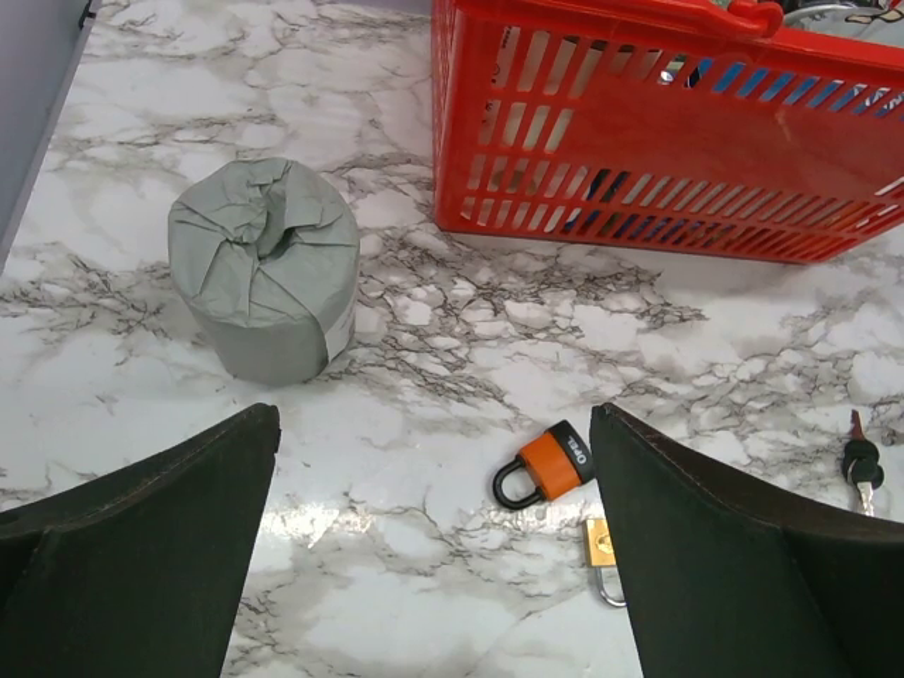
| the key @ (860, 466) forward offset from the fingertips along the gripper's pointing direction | 12.4 centimetres |
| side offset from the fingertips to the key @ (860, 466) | Right by 32.9 centimetres |
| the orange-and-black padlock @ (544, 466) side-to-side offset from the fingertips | Right by 6.7 centimetres |
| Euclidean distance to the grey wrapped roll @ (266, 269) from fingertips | 18.3 centimetres |
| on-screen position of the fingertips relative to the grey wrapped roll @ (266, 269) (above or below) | Below |
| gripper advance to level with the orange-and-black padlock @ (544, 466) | 9.9 centimetres |
